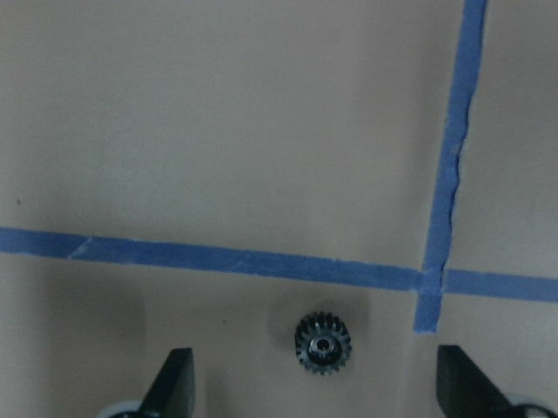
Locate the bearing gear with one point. 323,344
